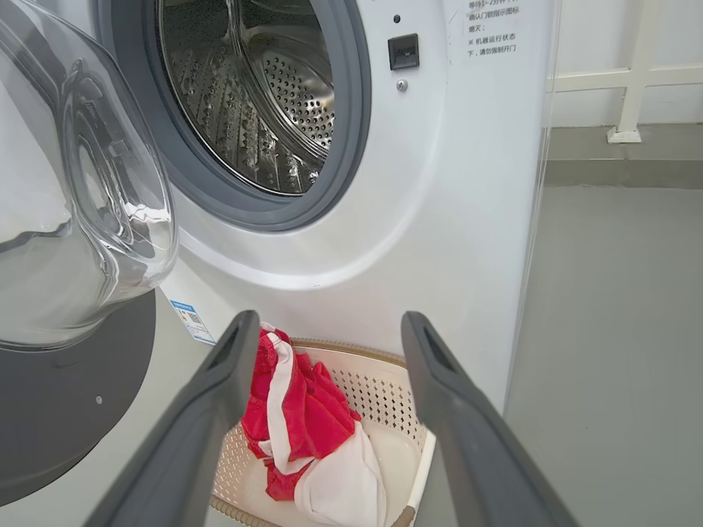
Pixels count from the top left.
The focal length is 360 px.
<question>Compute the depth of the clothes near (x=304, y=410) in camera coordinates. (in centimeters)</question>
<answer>41.9 centimeters</answer>
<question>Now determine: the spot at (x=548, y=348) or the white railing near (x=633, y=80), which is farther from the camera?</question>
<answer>the white railing near (x=633, y=80)</answer>
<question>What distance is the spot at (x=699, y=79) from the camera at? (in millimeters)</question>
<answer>826 millimeters</answer>
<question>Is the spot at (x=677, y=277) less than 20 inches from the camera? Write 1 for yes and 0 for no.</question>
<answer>0</answer>
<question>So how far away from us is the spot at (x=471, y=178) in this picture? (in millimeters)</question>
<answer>283 millimeters</answer>
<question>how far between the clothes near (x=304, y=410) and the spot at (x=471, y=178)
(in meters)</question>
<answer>0.311 meters</answer>
